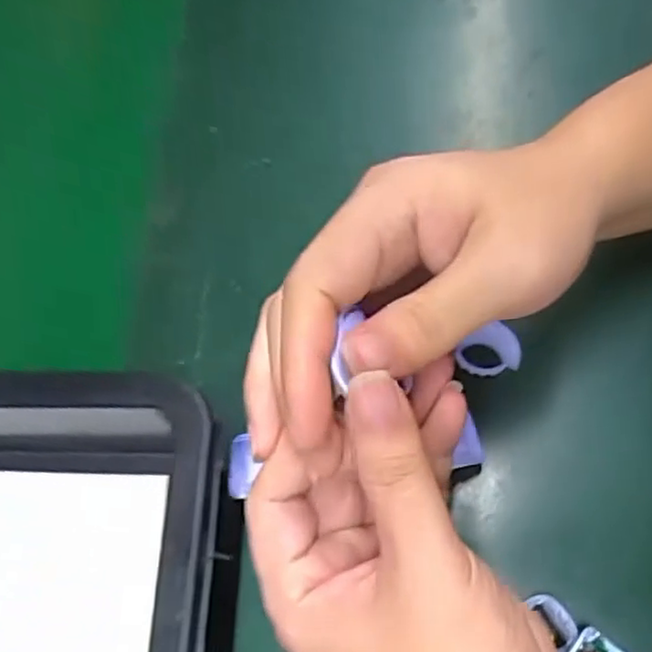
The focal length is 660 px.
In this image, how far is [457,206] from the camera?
0.730ft

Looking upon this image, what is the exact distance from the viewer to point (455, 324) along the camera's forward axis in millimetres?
217

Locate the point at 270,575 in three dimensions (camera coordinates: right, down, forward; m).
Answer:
(-0.017, 0.086, 0.223)

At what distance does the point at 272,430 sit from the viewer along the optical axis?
238 millimetres

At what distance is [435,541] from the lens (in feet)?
0.635

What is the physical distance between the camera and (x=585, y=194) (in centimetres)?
23.9

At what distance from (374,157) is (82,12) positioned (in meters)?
0.753

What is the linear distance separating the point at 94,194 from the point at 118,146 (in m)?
0.093

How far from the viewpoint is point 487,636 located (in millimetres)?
186

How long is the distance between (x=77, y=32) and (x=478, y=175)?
0.965 metres

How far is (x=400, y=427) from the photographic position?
205mm

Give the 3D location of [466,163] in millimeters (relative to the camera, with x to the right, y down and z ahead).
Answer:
(51, -55, 237)

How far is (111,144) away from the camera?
117.8cm

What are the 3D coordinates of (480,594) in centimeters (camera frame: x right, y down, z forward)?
(4.8, 8.3, 19.0)

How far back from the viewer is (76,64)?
3.574 ft

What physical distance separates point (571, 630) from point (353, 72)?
352 mm
